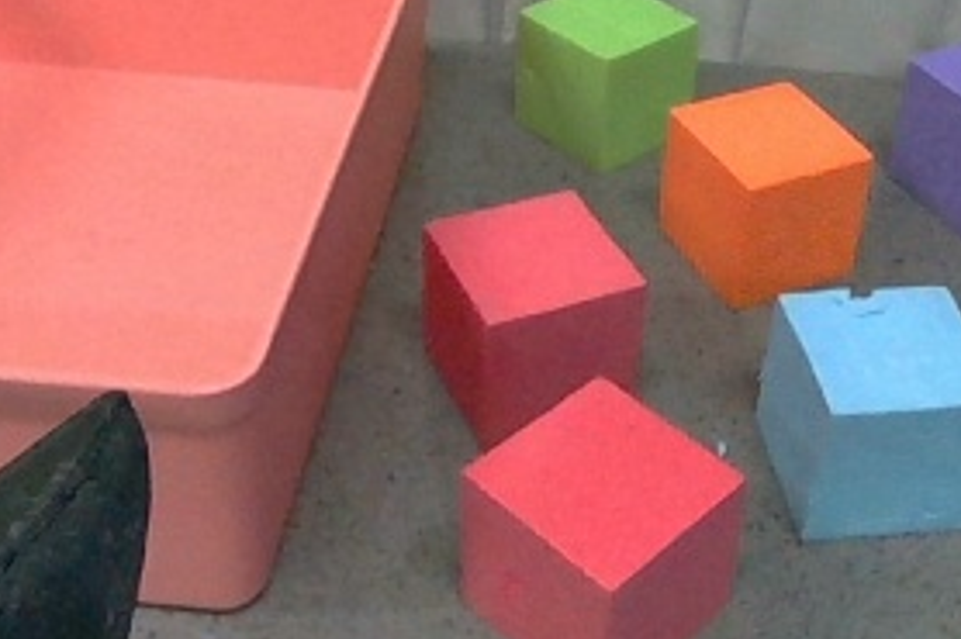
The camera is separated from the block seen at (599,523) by 38.5 cm.
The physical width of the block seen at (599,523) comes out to 8.1 cm.
